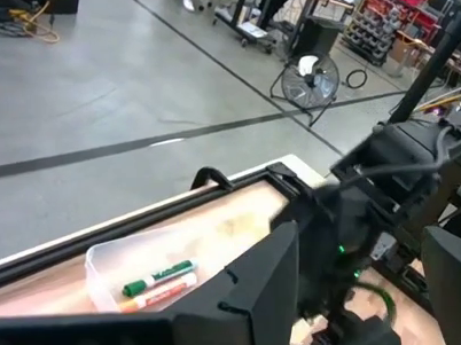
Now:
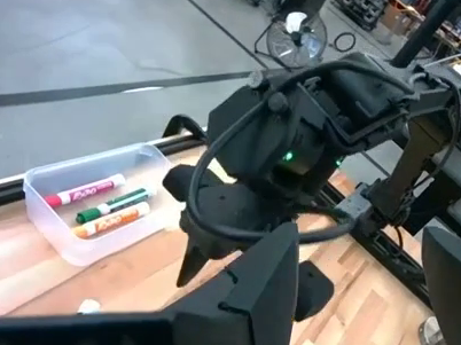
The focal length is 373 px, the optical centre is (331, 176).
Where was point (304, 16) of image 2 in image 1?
[315, 59]
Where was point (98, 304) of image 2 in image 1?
out of view
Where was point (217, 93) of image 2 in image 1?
[238, 141]
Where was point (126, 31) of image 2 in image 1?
[150, 89]
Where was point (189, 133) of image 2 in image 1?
[216, 184]
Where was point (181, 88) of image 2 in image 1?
[204, 138]
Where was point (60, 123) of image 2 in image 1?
[93, 180]
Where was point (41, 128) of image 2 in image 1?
[76, 187]
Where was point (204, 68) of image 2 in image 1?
[224, 116]
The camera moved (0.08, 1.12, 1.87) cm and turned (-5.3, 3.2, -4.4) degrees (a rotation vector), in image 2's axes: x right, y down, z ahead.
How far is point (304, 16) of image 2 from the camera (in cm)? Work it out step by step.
In image 1: (315, 59)
Lens distortion: small
Corrected for the turn = (315, 59) rotated by (5.3, -3.2, 4.4) degrees = (304, 18)
Disparity in y = 18 - 16 = 2 px, too small to triangulate
Estimated depth: about 324.1 cm
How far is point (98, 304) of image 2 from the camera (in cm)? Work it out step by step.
In image 1: out of view, so can't triangulate
Estimated depth: about 43.3 cm
